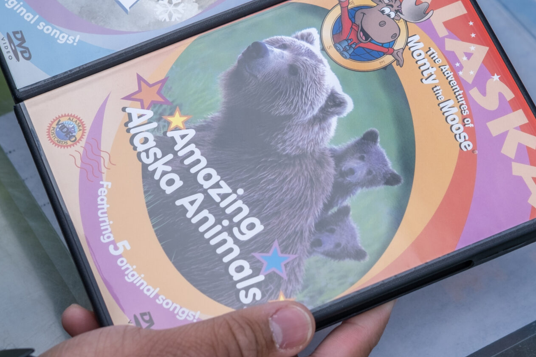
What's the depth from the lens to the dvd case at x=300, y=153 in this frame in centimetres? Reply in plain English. Approximately 48.9cm.
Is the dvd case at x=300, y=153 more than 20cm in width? nope
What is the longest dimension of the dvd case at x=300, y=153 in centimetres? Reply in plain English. About 19.2cm, I think.
